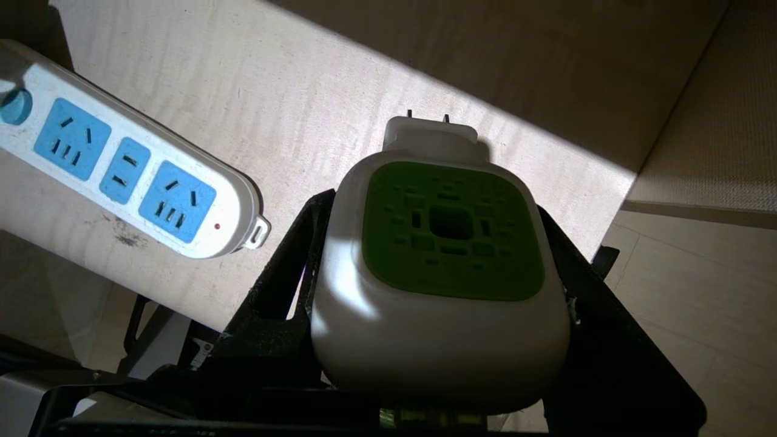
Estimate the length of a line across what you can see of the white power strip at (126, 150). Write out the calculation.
Physical size ≈ 5.7 cm
Opposite edges: (95, 202), (146, 117)
Apparent size = √((146 - 95)² + (202 - 117)²) = 99 px
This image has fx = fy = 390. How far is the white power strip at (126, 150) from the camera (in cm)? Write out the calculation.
Depth = focal length · physical size / apparent size = 390 · 5.7 / 99 = 22.5 cm
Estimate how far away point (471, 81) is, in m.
0.226
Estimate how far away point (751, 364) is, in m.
0.911
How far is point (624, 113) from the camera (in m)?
0.221
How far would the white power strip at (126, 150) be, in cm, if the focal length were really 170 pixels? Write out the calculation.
Depth = focal length · physical size / apparent size = 170 · 5.7 / 99 = 9.8 cm
